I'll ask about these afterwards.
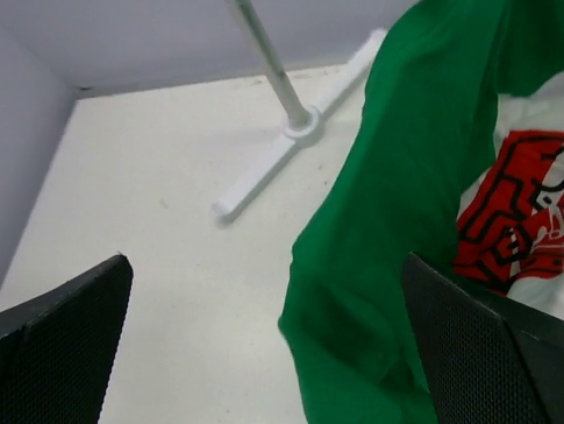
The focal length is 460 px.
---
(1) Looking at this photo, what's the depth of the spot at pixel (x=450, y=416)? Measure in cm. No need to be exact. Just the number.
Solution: 12
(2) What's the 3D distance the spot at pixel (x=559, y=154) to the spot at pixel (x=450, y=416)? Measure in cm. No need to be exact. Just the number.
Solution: 46
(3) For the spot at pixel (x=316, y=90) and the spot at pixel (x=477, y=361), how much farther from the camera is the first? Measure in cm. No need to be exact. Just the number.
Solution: 61
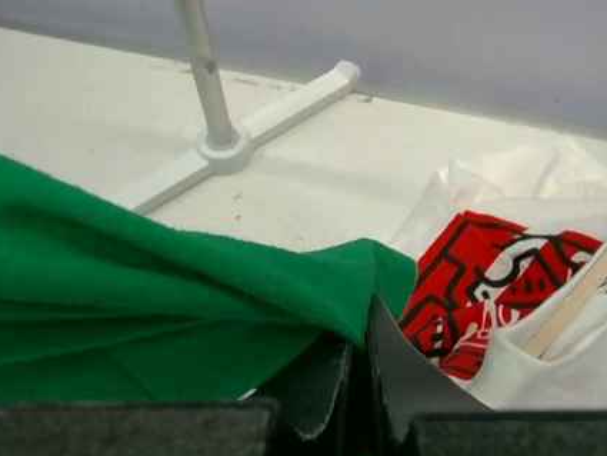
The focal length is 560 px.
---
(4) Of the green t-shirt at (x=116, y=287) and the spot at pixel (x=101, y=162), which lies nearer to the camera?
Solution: green t-shirt at (x=116, y=287)
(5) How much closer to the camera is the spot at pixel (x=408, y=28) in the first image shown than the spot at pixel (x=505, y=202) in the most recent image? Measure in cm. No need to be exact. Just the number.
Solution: 27
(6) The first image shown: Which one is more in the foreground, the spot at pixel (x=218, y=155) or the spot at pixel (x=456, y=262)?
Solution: spot at pixel (x=456, y=262)
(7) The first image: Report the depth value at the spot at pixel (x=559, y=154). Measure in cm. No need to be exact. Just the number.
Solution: 49
